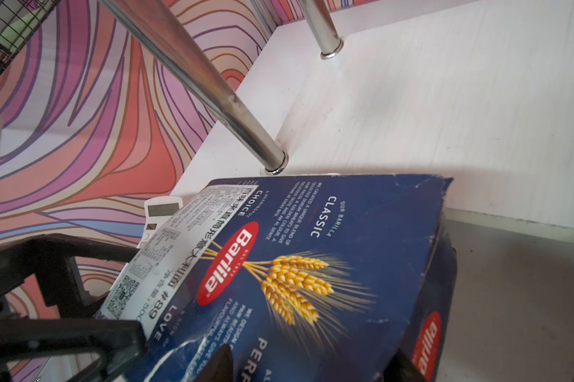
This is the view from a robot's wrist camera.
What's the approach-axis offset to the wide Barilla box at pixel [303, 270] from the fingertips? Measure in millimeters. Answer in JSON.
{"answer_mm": 36}
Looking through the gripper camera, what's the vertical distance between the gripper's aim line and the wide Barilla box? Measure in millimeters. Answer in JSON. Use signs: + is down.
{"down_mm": -11}
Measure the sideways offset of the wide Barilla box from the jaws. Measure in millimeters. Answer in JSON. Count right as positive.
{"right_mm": -2}
